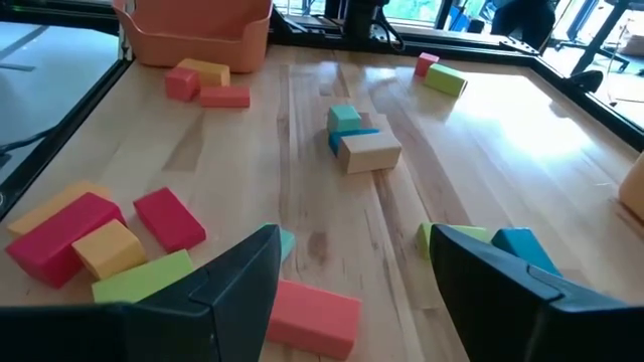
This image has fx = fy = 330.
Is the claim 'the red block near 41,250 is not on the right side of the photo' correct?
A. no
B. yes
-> B.
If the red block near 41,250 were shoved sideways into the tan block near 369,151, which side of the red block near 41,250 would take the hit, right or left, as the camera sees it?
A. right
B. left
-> A.
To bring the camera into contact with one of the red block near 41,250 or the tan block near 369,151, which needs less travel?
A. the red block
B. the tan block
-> A.
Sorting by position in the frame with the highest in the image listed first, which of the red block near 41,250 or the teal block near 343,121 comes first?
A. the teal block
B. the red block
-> A.
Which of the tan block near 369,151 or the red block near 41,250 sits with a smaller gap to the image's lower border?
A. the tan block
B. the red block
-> B.
